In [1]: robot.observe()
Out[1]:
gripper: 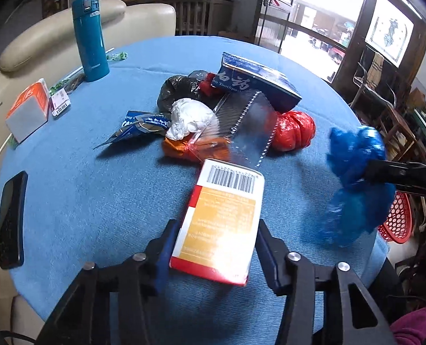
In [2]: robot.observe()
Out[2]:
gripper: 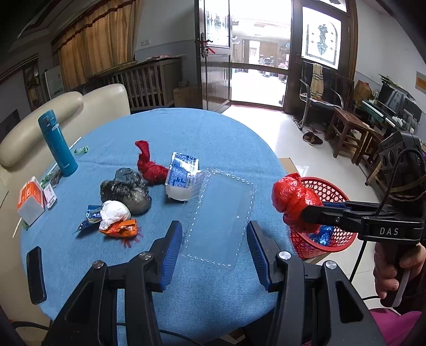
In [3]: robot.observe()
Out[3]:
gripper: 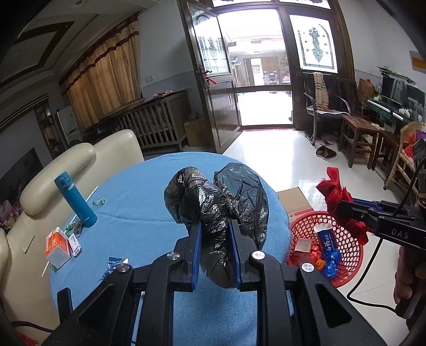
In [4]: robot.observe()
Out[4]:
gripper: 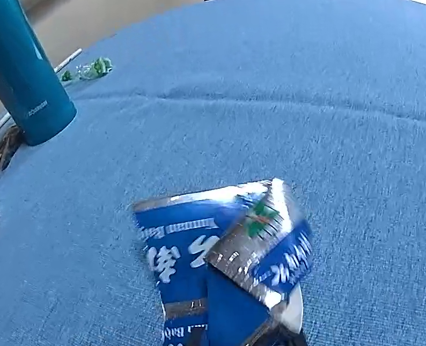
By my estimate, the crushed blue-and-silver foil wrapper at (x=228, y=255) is 12.8 cm from the camera.
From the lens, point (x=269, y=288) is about 11.5 cm away.
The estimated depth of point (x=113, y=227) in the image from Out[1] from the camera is 13.6 cm.
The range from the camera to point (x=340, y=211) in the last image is 15.7 cm.
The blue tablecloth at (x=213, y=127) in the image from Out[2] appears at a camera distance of 53.5 cm.
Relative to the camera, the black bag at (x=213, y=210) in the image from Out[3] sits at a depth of 12.1 cm.
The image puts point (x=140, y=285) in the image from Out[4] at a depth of 15.4 cm.
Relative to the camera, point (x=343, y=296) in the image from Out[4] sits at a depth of 12.4 cm.
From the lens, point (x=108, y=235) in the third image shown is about 42.8 cm away.
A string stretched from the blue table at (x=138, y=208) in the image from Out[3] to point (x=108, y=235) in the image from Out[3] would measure 14.3 cm.
